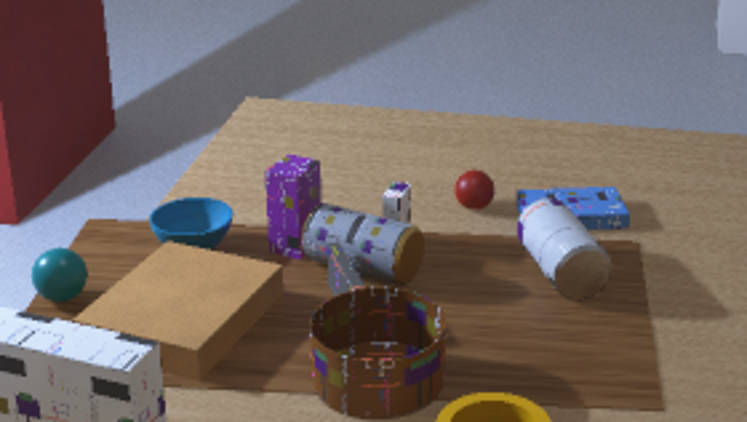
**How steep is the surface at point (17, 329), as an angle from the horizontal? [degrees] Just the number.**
1

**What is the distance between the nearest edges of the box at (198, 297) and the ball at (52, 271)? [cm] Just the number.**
4.4

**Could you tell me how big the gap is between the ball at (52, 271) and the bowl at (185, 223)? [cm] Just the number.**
8.9

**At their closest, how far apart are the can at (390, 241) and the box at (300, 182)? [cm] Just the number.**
1.2

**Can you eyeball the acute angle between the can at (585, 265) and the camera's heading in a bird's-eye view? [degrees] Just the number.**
14

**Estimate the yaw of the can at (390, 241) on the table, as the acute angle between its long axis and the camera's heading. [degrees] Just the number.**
59

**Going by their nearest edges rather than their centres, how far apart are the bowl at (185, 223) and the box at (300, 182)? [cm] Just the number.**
4.1

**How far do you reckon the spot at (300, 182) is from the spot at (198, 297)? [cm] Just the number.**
18.1

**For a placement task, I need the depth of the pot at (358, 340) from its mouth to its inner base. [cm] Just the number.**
6.0

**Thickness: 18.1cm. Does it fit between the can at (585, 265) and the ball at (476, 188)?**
Nope

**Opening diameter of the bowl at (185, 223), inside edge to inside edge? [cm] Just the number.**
8.7

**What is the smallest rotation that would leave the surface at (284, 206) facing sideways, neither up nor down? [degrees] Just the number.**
0

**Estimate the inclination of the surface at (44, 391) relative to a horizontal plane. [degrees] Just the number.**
90

